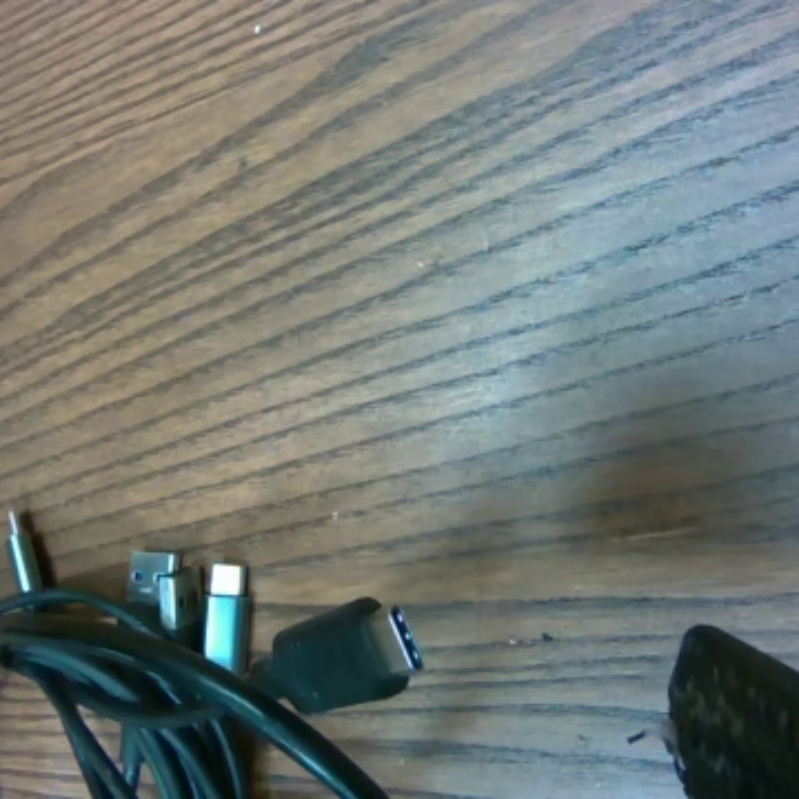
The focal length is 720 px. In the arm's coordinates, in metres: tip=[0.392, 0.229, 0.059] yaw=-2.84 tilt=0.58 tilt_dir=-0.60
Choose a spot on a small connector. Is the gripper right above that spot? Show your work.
Small connector: at (345, 662)
Where the gripper would land: (331, 655)
Gap right in the picture ≈ 0.002 m
Gap up in the picture ≈ 0.000 m
Picture right, in the arm's axes = (cos(yaw), sin(yaw)) = (cos(-2.84), sin(-2.84)) = (-0.955, -0.297)
Picture up, in the arm's axes = (-sin(yaw), cos(yaw)) = (0.297, -0.955)
Move = gap right × picture right + gap up × picture up = 0.002 × (-0.955, -0.297) + 0.000 × (0.297, -0.955) = (-0.002, -0.001) m
Goal = tip + move = (0.392, 0.229) + (-0.002, -0.001) = (0.390, 0.228) m
Length of the move = √((-0.002)² + (-0.001)²) = 0.002 m
Lined up (within 0.02 m)? 0.002 < 0.02, so yes
